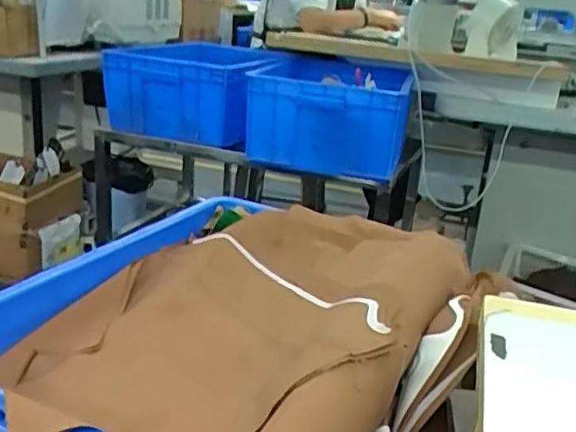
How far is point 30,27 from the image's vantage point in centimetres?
207.3

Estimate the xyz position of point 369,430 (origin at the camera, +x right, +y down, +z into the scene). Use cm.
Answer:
(6.3, 16.6, 48.7)

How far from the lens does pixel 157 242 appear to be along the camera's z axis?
0.818m

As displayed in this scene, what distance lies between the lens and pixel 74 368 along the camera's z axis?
24.52 inches

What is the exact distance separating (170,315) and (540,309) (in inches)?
15.32

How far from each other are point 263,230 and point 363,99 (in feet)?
2.251

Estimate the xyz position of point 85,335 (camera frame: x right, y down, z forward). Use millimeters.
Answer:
(-208, 123, 662)

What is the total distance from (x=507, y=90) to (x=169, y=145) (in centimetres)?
98.7

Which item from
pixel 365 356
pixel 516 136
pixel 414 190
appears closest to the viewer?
pixel 365 356

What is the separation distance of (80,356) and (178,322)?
4.26 inches

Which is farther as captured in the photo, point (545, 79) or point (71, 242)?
point (71, 242)

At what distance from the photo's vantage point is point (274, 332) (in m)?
0.654

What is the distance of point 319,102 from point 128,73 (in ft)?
1.802

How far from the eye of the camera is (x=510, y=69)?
1746 millimetres

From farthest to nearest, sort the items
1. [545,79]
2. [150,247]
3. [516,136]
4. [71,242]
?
1. [71,242]
2. [516,136]
3. [545,79]
4. [150,247]

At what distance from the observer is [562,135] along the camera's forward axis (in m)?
1.774

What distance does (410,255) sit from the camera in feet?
2.460

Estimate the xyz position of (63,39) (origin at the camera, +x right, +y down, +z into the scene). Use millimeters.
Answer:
(-755, -595, 2172)

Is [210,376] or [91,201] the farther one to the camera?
[91,201]

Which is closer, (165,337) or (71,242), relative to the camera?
(165,337)

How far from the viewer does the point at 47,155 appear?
2149 millimetres

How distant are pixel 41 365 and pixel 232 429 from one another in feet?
0.745

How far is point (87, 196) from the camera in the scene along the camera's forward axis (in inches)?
94.04
